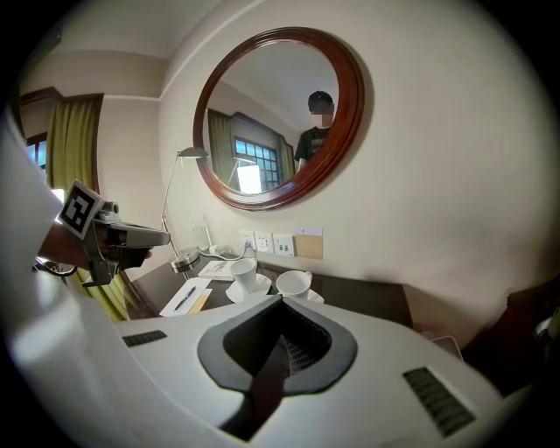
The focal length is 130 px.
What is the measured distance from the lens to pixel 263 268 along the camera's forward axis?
0.55 meters

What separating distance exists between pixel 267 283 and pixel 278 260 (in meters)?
0.13

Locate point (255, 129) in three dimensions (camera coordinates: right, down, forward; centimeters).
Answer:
(-9.6, -35.2, 40.9)

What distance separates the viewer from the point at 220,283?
0.46m

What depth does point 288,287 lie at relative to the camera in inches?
12.61

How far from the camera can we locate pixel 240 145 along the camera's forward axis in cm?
46.0

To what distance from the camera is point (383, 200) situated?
0.31m

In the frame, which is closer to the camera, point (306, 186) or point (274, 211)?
point (306, 186)

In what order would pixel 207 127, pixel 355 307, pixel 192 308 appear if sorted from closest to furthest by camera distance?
pixel 355 307, pixel 192 308, pixel 207 127

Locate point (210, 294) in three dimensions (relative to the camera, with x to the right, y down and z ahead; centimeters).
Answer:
(-25.4, 24.3, 40.7)

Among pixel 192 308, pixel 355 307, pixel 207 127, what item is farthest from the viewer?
pixel 207 127

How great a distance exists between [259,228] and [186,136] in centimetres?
77.5

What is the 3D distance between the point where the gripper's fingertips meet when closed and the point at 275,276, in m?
0.41

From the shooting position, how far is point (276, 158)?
1.349 ft

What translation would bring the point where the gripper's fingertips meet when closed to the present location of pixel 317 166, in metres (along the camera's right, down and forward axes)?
(0.108, -0.223, 0.242)

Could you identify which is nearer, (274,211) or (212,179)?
(274,211)

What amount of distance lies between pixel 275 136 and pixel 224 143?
10.29 inches

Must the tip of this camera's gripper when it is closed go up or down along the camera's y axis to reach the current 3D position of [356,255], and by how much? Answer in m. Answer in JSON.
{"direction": "down", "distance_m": 0.040}

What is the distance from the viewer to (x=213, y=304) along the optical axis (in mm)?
366

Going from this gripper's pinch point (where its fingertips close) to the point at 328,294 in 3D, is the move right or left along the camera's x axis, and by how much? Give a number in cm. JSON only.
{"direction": "right", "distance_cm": 15.0}

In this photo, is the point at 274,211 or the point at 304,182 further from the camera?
the point at 274,211

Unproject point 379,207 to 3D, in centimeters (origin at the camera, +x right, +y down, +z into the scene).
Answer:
(27.4, -5.2, 32.0)

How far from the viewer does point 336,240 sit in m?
0.41

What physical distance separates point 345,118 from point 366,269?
1.514 ft

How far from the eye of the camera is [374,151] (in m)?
0.28

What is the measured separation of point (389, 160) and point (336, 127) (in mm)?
169

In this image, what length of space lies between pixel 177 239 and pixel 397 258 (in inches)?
65.04
